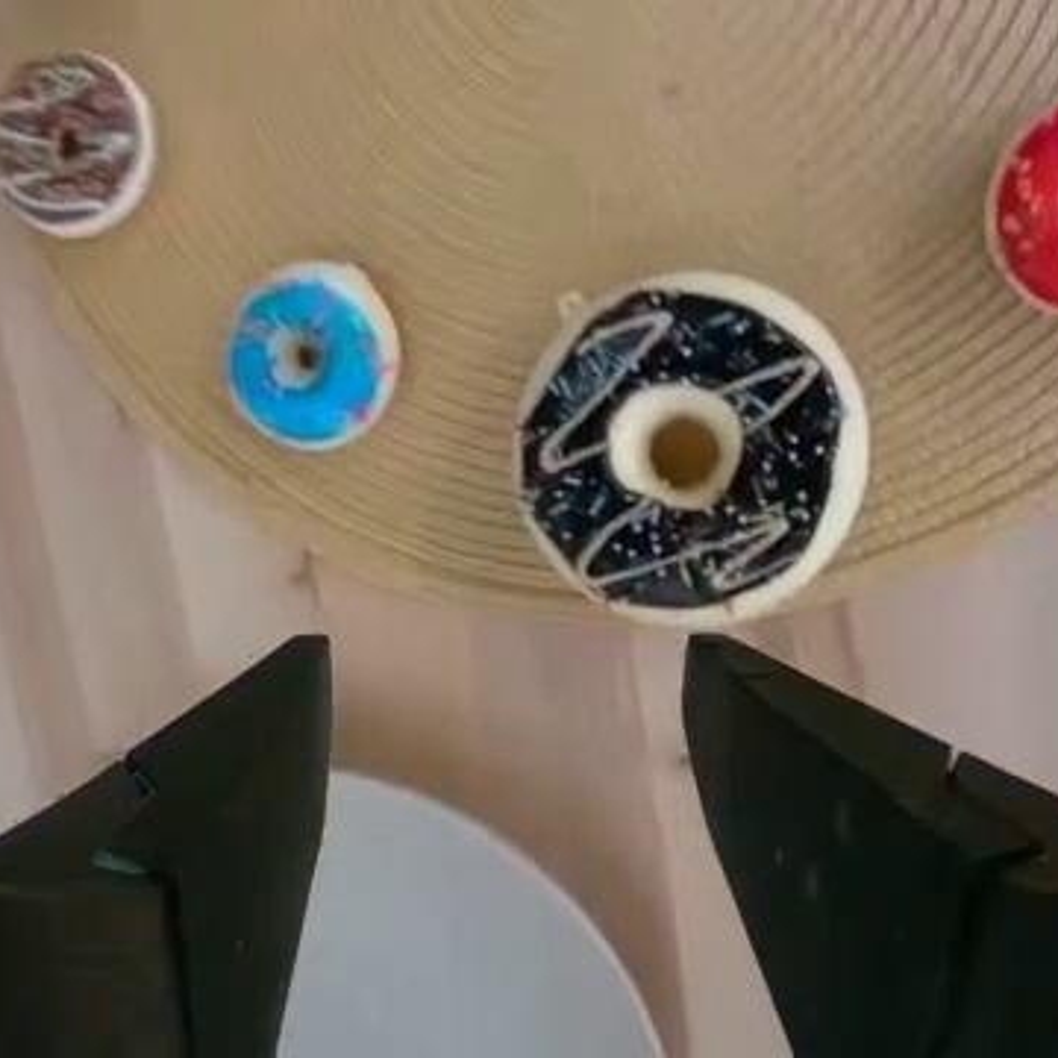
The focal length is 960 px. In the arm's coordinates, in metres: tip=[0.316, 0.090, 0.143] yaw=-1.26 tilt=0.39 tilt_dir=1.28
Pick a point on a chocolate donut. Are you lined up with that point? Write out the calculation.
Chocolate donut: pixel (695, 445)
Going straight down, the gripper lands at: (649, 536)
Gap right in the image ≈ 0.009 m
Gap up in the image ≈ 0.020 m
Image right, in the arm's axes = (cos(yaw), sin(yaw)) = (cos(-1.26), sin(-1.26)) = (0.306, -0.952)
Image up, in the arm's axes = (-sin(yaw), cos(yaw)) = (0.952, 0.306)
Move = gap right × image right + gap up × image up = 0.009 × (0.306, -0.952) + 0.020 × (0.952, 0.306) = (0.022, -0.002) m
Target = tip + move = (0.316, 0.090) + (0.022, -0.002) = (0.338, 0.088) m
Distance to move = √(0.022² + (-0.002)²) = 0.022 m
Lined up (within 0.02 m)? 0.022 ≥ 0.02, so no
